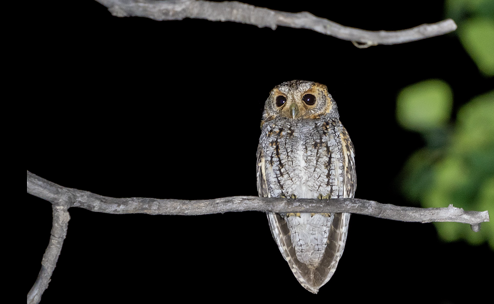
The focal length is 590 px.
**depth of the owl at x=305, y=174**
About 18.2 inches.

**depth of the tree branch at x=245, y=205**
About 14.8 inches.

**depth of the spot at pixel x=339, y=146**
About 18.4 inches.

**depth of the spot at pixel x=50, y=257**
About 12.9 inches.

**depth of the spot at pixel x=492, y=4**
About 14.0 inches.

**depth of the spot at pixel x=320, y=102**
About 19.1 inches.

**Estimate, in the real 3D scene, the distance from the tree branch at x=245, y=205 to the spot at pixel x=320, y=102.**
About 5.8 inches.

